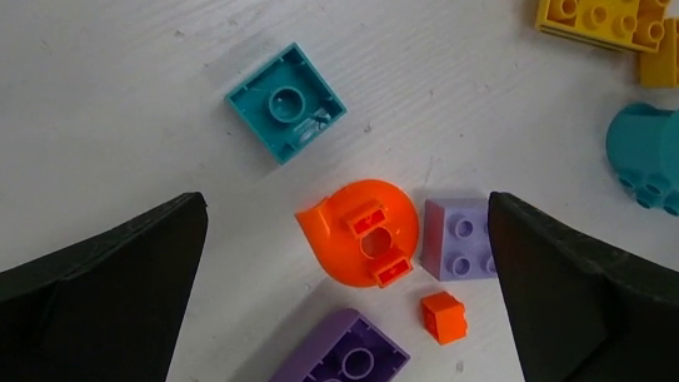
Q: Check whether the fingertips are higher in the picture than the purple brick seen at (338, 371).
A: Yep
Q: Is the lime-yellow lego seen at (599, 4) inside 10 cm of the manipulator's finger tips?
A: Nope
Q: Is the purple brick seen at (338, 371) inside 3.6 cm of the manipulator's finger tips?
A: Nope
